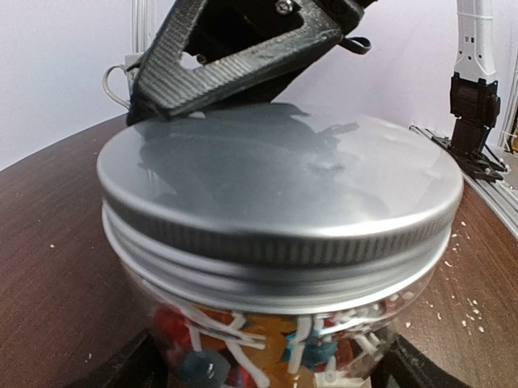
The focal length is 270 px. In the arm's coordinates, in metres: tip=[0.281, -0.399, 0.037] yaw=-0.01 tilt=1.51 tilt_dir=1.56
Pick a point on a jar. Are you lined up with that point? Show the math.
Jar: pixel (276, 230)
Spot straight below the gripper: (266, 375)
Error right in the image ≈ -0.001 m
Error up in the image ≈ -0.024 m, ignoring height (the point only appears above the landing spot because of the viewpoint)
Image right, in the arm's axes = (cos(yaw), sin(yaw)) = (cos(-0.01), sin(-0.01)) = (1.000, -0.010)
Image up, in the arm's axes = (-sin(yaw), cos(yaw)) = (0.010, 1.000)
Move = error right × image right + error up × image up = -0.001 × (1.000, -0.010) + (-0.024) × (0.010, 1.000) = (-0.001, -0.024) m
Goal = tip + move = (0.281, -0.399) + (-0.001, -0.024) = (0.280, -0.423) m
Length of the move = √((-0.001)² + (-0.024)²) = 0.024 m
Lined up (within 0.02 m)? 0.024 ≥ 0.02, so no
